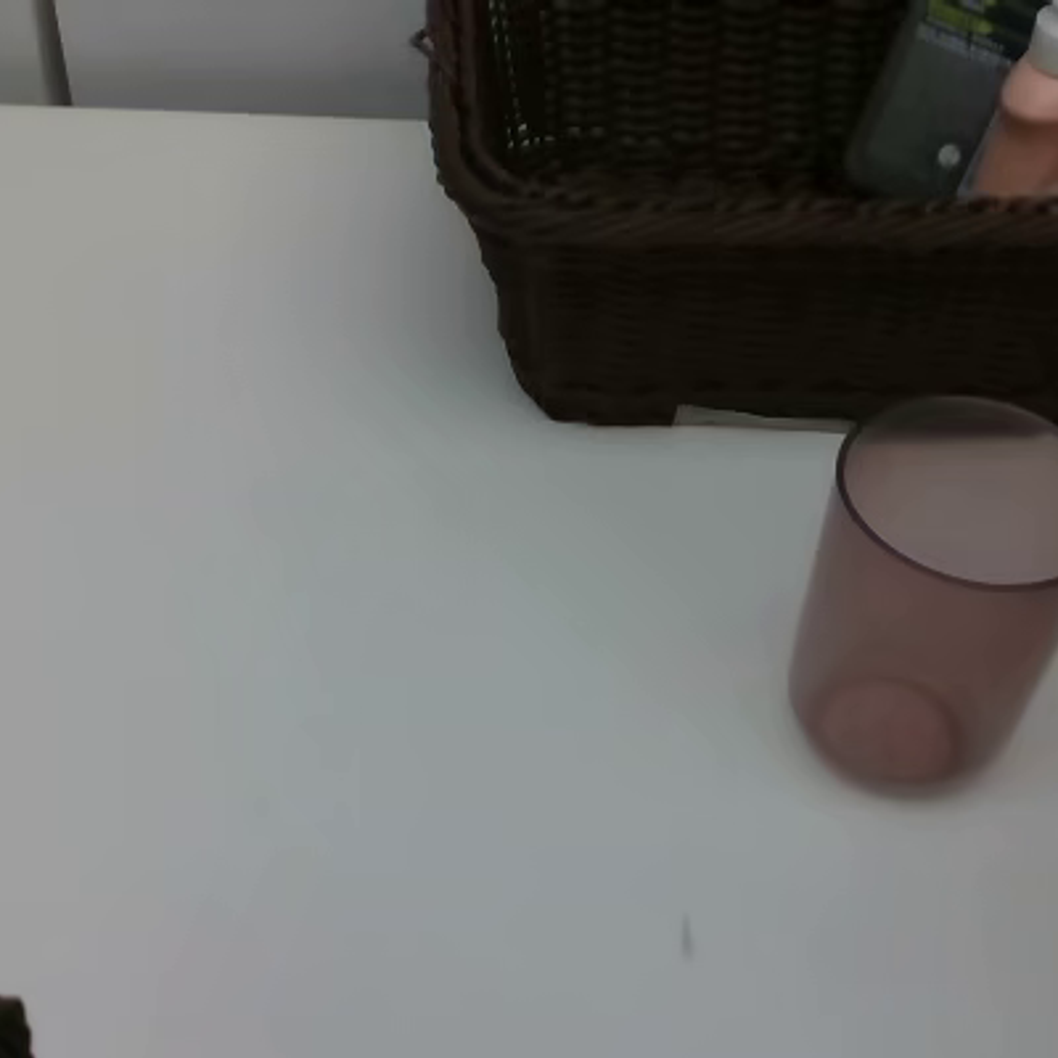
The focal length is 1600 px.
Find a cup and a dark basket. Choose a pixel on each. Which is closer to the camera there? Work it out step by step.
Cup: at (948, 593), depth ≈ 37.7 cm
Dark basket: at (871, 292), depth ≈ 48.2 cm
Compare the depths: 37.7 < 48.2
Closer: cup
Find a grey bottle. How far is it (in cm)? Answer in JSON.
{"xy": [927, 96], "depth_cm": 55.9}
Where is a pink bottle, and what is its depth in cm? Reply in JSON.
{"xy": [1051, 107], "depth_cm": 49.3}
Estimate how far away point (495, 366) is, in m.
0.557
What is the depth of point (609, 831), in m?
0.434
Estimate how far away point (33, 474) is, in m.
0.510
